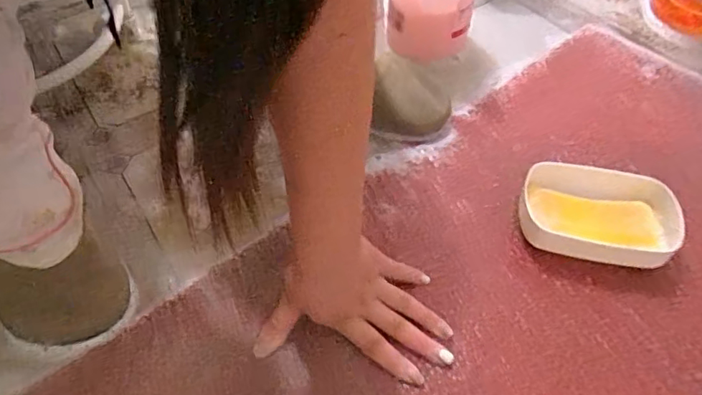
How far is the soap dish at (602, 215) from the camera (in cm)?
48.7
